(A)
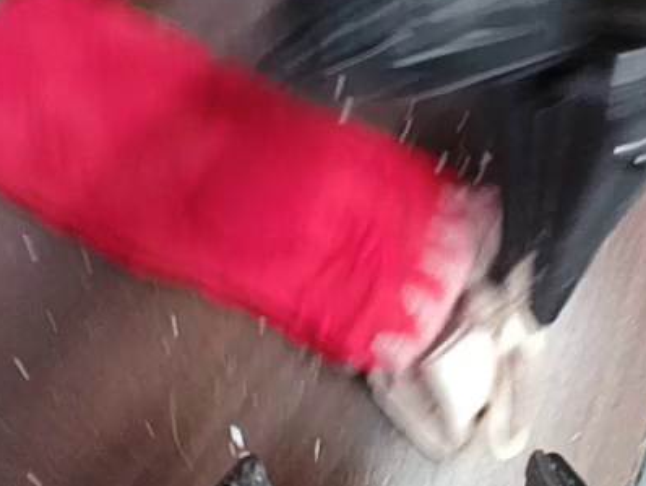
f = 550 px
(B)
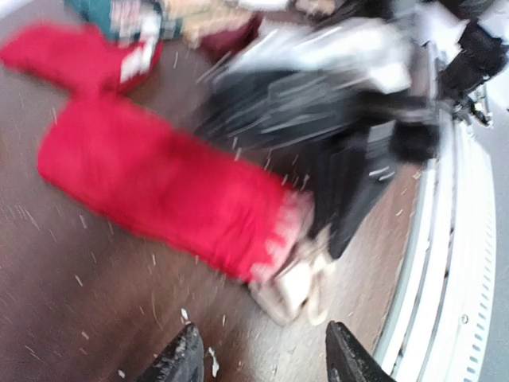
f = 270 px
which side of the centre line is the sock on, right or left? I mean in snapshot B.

left

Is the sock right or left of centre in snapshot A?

left

